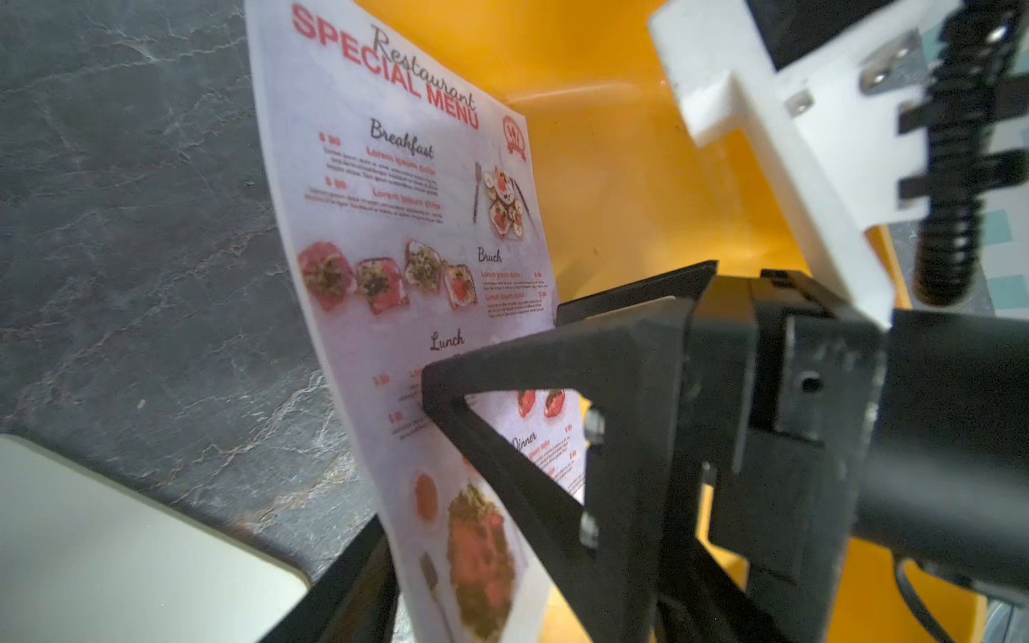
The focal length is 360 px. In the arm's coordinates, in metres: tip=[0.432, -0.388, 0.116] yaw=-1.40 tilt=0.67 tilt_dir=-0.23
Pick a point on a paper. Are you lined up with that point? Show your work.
Paper: pixel (398, 157)
Spot straight below the gripper: (519, 515)
Gap right in the picture ≈ -0.035 m
Gap up in the picture ≈ 0.103 m
Picture right, in the arm's axes = (cos(yaw), sin(yaw)) = (cos(-1.40), sin(-1.40)) = (0.170, -0.985)
Picture up, in the arm's axes = (-sin(yaw), cos(yaw)) = (0.985, 0.170)
Move = gap right × picture right + gap up × picture up = -0.035 × (0.170, -0.985) + 0.103 × (0.985, 0.170) = (0.096, 0.052) m
Goal = tip + move = (0.432, -0.388) + (0.096, 0.052) = (0.528, -0.336) m
Distance to move = √(0.096² + 0.052²) = 0.109 m
Lined up (within 0.02 m)? 0.109 ≥ 0.02, so no
